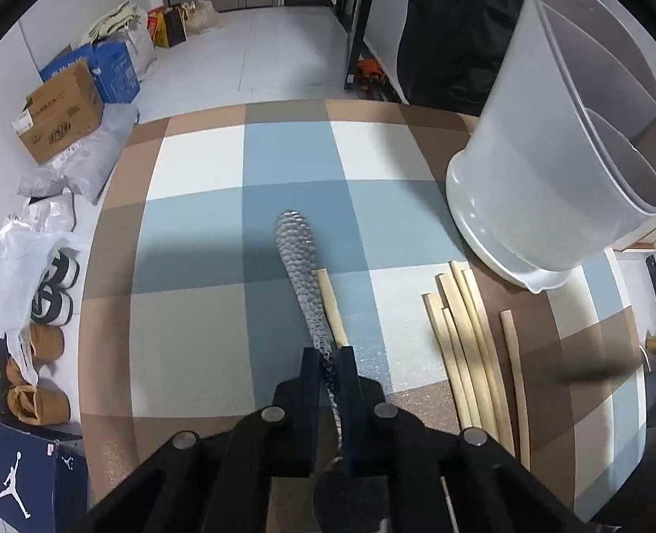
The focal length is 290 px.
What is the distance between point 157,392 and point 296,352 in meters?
0.070

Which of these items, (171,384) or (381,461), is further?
(171,384)

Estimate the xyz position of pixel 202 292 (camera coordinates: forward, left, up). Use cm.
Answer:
(13.0, 6.2, -1.2)

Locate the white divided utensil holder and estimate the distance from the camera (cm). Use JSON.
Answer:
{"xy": [553, 167], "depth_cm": 8.3}

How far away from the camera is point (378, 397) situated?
8.4cm

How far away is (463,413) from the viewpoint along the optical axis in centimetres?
11.7

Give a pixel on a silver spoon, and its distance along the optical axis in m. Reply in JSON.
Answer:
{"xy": [300, 268], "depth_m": 0.137}

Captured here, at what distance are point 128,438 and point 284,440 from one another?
3.72 inches

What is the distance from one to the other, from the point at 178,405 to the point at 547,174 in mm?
189

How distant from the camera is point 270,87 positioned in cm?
87.3

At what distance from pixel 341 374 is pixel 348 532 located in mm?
67

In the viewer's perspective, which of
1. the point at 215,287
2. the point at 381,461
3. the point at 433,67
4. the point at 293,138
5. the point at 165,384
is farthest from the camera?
the point at 433,67

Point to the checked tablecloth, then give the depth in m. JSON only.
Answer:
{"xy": [196, 259], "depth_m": 0.137}

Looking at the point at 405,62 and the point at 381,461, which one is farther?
the point at 405,62

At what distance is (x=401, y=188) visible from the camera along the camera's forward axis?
0.568 feet

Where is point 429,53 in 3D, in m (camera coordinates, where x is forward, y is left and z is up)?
(0.344, -0.161, 0.346)

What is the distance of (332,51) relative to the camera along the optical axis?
1054 millimetres

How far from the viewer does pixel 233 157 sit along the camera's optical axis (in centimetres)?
16.9

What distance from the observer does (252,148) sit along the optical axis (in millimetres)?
175

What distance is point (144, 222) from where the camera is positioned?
5.61 inches
